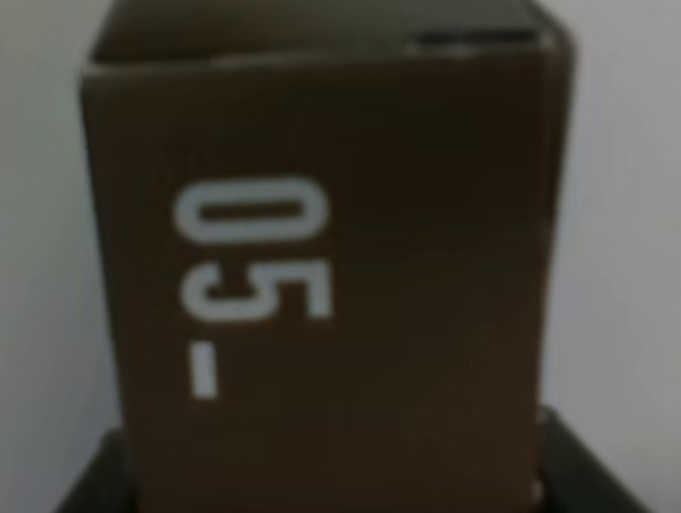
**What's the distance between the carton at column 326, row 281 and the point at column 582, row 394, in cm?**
Around 11.3 centimetres.

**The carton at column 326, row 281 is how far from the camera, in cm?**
Depth: 8.2 centimetres.

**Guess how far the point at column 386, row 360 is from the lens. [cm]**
The camera is 8.5 centimetres from the point at column 386, row 360.

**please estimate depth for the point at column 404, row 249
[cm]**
8.1 centimetres or so.

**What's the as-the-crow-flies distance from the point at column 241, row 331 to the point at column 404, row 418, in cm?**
Estimated: 1.4 centimetres.

